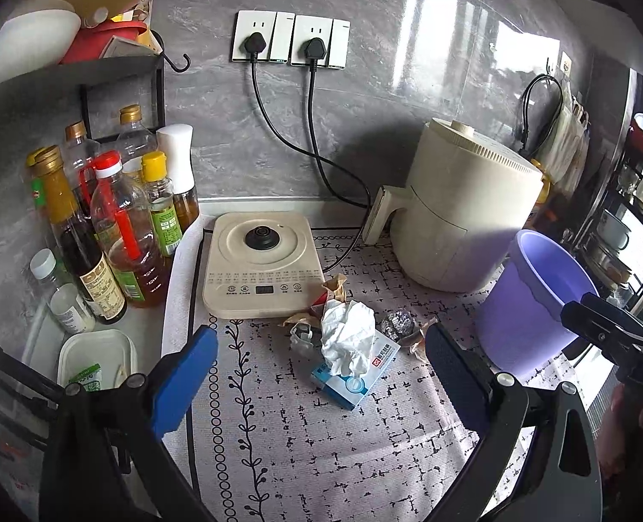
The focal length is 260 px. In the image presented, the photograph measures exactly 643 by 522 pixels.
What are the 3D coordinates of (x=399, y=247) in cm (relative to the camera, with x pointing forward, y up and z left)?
(44.6, 2.4, -13.7)

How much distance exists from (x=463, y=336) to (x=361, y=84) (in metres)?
0.447

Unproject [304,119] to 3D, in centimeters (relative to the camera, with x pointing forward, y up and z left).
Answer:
(39.0, 23.6, 2.9)

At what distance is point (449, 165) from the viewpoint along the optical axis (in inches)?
12.08

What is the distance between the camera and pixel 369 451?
225mm

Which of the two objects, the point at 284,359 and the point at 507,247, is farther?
the point at 507,247

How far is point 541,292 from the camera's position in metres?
0.219

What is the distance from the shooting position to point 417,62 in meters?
0.342

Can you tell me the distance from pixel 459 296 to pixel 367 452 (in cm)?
31.9

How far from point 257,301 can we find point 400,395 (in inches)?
8.60

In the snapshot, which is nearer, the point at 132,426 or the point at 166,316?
the point at 132,426

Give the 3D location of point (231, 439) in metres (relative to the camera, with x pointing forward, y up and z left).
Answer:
(0.217, -0.190, 0.094)

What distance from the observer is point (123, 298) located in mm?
294

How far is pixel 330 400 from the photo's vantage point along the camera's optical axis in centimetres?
27.0

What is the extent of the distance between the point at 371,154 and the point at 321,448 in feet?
1.560

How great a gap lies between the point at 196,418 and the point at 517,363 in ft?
1.401

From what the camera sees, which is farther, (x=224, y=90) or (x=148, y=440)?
(x=224, y=90)

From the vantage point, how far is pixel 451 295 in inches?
16.72

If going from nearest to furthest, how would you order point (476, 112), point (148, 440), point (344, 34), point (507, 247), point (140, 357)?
point (148, 440) < point (140, 357) < point (344, 34) < point (507, 247) < point (476, 112)

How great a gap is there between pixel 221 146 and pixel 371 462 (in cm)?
50.0

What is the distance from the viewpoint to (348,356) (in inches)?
10.62

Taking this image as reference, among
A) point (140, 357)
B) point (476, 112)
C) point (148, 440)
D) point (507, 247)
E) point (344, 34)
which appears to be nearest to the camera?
point (148, 440)

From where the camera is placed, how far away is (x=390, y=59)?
335 millimetres
